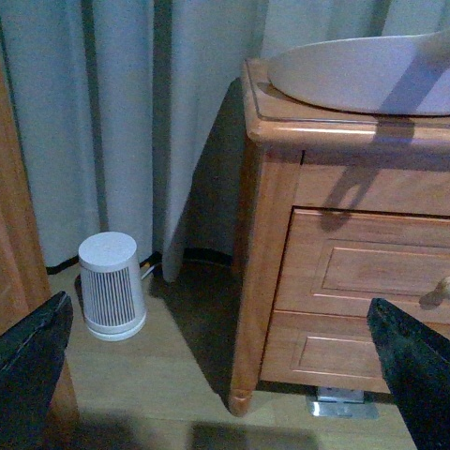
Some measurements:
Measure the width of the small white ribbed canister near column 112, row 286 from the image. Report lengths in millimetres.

It's about 122 millimetres across.

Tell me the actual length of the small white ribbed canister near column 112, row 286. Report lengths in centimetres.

22.6 centimetres.

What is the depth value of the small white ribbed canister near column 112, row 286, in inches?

About 28.8 inches from the camera.

